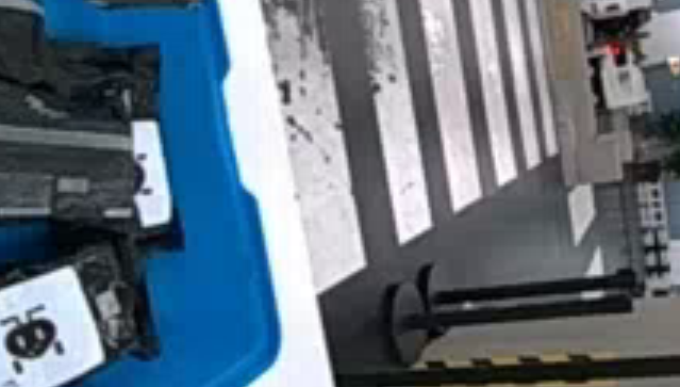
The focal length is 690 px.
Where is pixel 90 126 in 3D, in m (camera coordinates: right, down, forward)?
(-0.134, -0.037, 0.407)

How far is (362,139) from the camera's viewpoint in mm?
2618

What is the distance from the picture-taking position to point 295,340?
645 mm

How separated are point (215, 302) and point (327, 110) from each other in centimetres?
192.7

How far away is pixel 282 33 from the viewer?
219.8 cm

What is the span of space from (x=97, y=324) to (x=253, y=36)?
33.3 centimetres

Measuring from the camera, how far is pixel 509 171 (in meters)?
4.54

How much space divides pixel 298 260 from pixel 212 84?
240 millimetres

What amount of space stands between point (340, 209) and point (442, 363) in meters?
0.79

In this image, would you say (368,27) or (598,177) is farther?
(598,177)

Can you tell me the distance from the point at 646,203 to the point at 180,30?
12794mm

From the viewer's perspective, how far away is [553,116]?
635.6 cm

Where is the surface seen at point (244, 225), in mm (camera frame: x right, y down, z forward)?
(-63, 22, 486)

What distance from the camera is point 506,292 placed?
9.219ft

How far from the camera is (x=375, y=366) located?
249.5 centimetres

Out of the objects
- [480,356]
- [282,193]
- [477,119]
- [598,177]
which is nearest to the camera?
[282,193]

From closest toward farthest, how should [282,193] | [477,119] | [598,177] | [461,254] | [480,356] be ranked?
[282,193] < [480,356] < [461,254] < [477,119] < [598,177]

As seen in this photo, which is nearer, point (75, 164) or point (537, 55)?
point (75, 164)

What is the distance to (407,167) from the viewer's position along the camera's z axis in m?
2.96

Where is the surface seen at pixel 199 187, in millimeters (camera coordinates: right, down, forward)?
(-92, -4, 489)

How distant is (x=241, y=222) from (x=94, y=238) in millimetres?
93

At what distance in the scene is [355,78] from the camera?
8.600 ft
